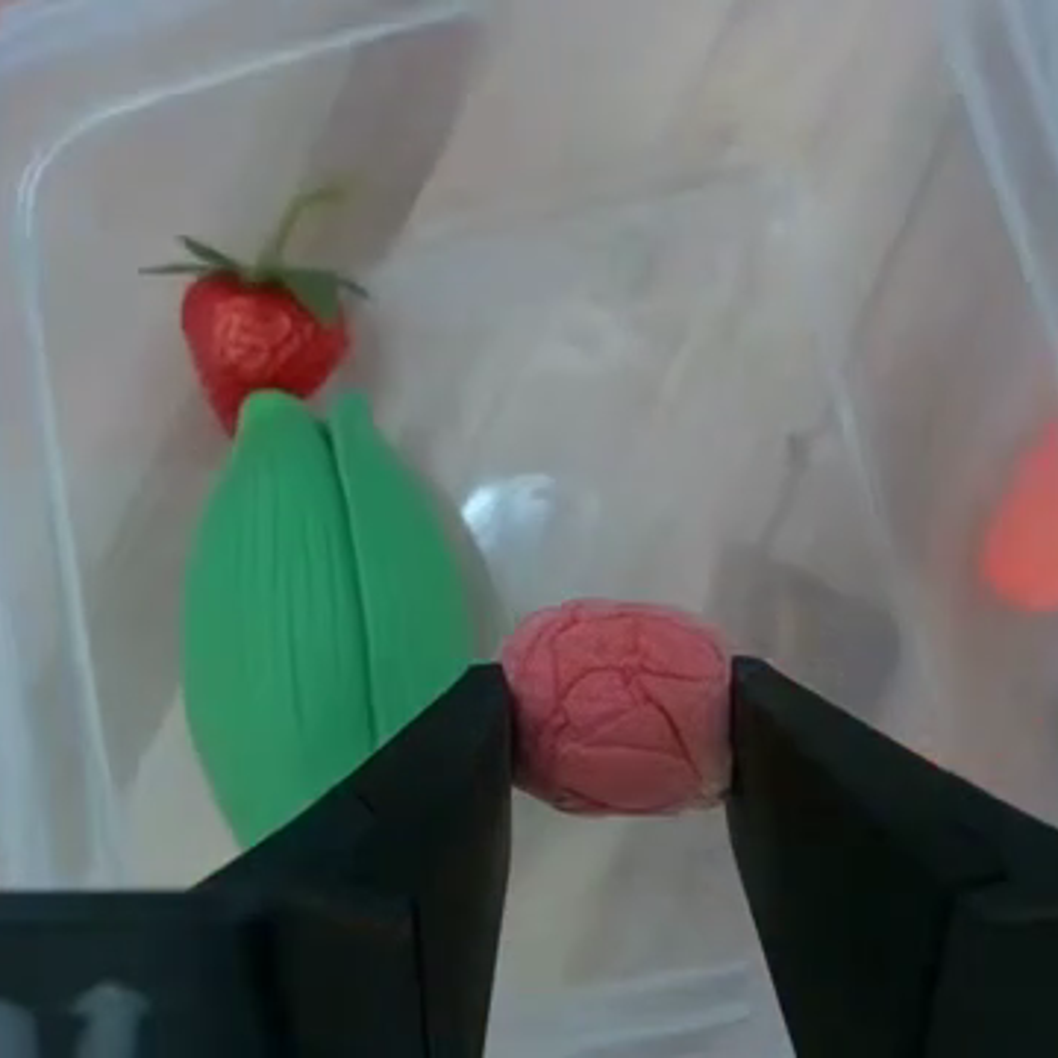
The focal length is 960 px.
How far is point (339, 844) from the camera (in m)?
0.06
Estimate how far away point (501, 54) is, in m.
0.21
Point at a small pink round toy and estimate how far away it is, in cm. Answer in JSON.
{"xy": [615, 665], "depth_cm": 9.6}
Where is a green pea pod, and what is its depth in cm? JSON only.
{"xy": [327, 636], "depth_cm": 15.3}
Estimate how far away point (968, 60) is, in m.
0.20
